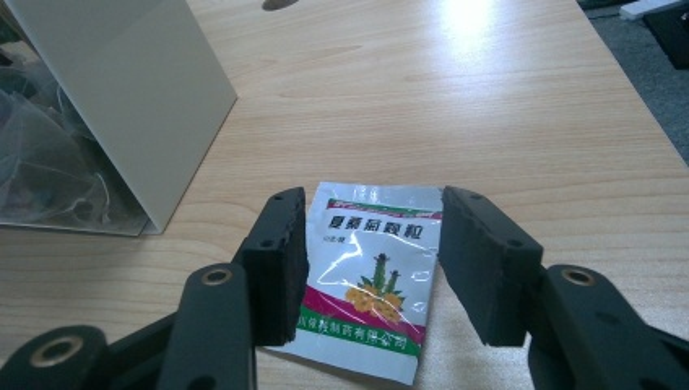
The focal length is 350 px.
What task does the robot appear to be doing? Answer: It appears to be getting ready to grip a small printed packet on a table.
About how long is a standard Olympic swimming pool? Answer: 50 metres
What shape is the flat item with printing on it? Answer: Roughly rectangular
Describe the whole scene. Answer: A white packet with Chinese text, a plant picture and magenta and green bands lies on a light wooden table between two black gripper fingers. To the left is a pale open container with clear plastic bags inside. A bright reflection shows on the tabletop, and a bit of grey floor is visible at the upper right.
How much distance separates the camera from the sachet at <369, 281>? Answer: about 0.142 m
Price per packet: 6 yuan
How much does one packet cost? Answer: One packet costs 6 yuan.
